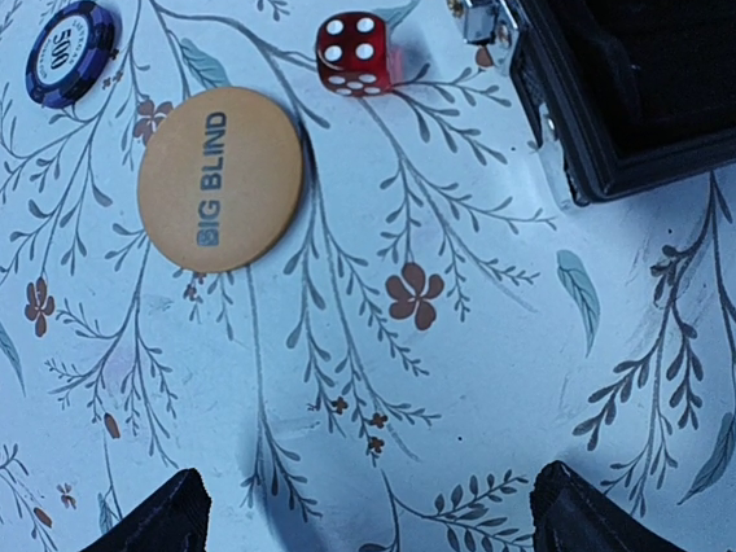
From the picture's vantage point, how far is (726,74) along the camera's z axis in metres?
0.078

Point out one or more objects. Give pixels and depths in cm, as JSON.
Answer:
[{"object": "flowered tablecloth", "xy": [493, 389], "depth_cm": 9.8}, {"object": "purple chip", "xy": [71, 51], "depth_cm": 11.0}, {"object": "open briefcase", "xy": [674, 51], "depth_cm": 8.1}, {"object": "orange Big Blind button", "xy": [218, 178], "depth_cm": 10.5}, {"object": "red die", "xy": [353, 55], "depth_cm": 8.6}]

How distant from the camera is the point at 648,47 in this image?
0.083 metres

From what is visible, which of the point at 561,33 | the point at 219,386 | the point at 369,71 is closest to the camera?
the point at 561,33

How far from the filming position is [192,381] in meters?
0.110

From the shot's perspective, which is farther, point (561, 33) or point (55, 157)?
point (55, 157)

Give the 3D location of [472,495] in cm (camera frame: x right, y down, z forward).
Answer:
(2.6, 5.5, 9.9)

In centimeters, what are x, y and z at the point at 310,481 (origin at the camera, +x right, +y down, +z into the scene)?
(-1.5, 5.3, 10.5)

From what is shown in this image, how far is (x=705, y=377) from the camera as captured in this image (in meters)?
0.088

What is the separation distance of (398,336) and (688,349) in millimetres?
74

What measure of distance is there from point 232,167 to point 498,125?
2.57 inches

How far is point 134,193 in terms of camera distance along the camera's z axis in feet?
0.370

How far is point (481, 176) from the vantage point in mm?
98

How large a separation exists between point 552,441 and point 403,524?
43 mm

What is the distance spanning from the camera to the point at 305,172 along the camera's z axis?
10.4 centimetres

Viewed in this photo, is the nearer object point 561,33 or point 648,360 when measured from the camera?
point 561,33

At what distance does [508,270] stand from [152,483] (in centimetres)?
11.8

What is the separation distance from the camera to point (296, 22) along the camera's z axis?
0.105 m
